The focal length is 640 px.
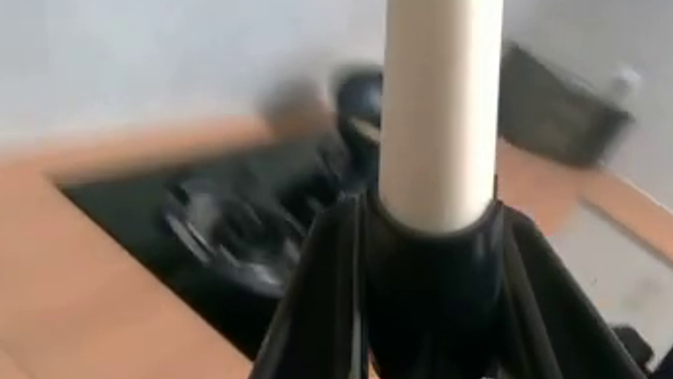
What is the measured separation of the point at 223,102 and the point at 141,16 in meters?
0.318

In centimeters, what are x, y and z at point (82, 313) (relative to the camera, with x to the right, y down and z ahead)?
(-25.1, 12.4, 63.7)

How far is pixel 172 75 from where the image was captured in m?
1.023

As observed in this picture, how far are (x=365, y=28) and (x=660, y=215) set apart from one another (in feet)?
3.576

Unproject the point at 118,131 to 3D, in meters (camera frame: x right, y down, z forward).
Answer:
(-0.326, -0.084, 0.987)

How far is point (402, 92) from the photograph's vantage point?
0.089 meters

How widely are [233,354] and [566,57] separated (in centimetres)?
175.1

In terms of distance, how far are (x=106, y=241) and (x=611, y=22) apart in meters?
1.775

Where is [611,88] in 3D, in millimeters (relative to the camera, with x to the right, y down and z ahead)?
(873, -318, 2007)

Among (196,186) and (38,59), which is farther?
(196,186)

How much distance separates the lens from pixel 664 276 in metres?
1.624

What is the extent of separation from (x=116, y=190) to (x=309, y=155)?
1.487 ft

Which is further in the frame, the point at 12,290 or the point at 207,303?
the point at 207,303

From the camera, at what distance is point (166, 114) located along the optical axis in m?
1.065

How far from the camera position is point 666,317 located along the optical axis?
1531 millimetres

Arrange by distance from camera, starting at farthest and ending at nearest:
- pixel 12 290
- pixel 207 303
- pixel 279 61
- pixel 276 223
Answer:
pixel 279 61, pixel 276 223, pixel 207 303, pixel 12 290

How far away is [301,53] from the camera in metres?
1.306

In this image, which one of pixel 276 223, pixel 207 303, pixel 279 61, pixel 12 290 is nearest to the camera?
pixel 12 290

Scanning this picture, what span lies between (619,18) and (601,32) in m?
0.063

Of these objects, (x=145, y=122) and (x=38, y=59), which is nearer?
(x=38, y=59)

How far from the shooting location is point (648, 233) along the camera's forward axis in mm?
1699

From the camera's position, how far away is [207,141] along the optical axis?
1.099m

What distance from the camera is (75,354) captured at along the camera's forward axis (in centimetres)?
58.9
